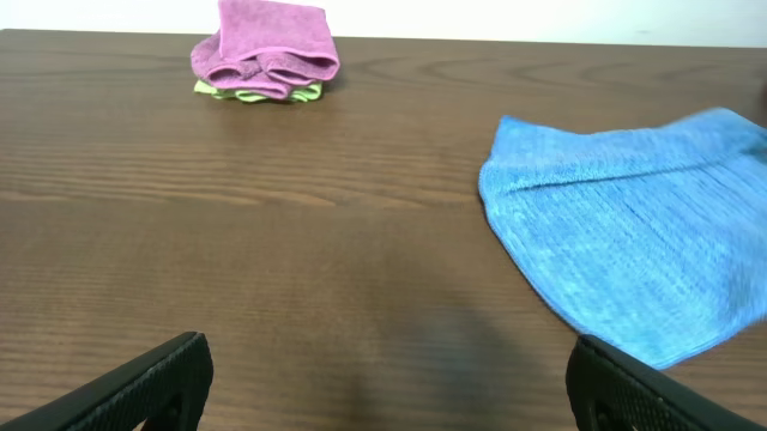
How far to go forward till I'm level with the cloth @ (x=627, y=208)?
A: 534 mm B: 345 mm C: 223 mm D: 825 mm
C: 223 mm
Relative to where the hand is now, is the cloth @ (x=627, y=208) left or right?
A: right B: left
A: right
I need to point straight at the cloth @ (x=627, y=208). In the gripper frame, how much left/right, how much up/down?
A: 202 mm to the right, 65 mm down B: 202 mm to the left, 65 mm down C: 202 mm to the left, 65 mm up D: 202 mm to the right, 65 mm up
A: 202 mm to the right, 65 mm down
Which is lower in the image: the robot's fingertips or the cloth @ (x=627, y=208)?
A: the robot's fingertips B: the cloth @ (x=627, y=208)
A: the robot's fingertips
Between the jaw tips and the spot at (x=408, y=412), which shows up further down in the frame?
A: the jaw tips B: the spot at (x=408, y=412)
B: the spot at (x=408, y=412)
